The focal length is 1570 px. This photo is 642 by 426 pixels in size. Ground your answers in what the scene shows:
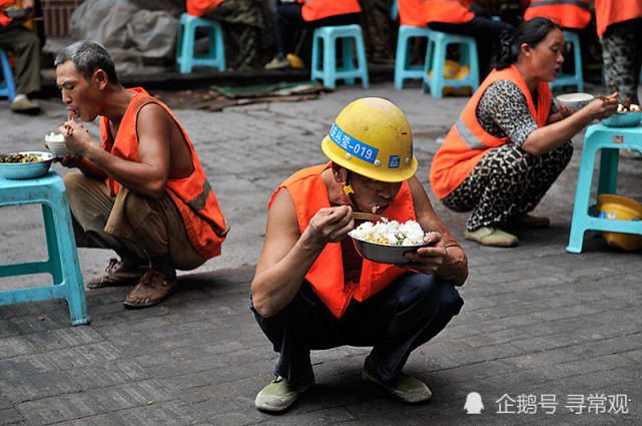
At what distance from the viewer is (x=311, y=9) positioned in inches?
718

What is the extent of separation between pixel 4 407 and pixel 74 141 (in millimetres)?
1706

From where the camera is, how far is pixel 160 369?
6.36 m

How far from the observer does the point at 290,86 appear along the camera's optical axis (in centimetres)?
1902

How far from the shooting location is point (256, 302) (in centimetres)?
523

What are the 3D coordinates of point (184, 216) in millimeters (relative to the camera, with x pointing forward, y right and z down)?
(7687, -665, 15)

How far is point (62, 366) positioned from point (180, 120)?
32.4 feet

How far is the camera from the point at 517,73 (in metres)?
9.05

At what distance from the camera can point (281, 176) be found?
12.3 m

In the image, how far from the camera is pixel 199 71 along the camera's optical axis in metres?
19.8

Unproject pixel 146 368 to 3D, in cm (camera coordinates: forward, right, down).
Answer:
(638, -71, 63)

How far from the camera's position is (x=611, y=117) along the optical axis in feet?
29.0

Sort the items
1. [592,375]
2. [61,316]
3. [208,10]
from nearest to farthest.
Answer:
[592,375] < [61,316] < [208,10]

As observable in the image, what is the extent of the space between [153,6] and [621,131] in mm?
12857

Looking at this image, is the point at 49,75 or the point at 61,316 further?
the point at 49,75

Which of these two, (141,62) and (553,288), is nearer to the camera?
(553,288)

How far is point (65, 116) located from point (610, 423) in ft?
37.8

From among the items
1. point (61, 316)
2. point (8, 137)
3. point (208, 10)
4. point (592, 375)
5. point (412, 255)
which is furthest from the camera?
point (208, 10)

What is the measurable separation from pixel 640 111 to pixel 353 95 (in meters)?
9.84

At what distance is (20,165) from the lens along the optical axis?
7081mm

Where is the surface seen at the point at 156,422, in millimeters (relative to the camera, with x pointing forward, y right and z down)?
(5534, -578, 736)

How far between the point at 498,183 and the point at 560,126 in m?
0.64

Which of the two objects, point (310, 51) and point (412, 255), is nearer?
point (412, 255)
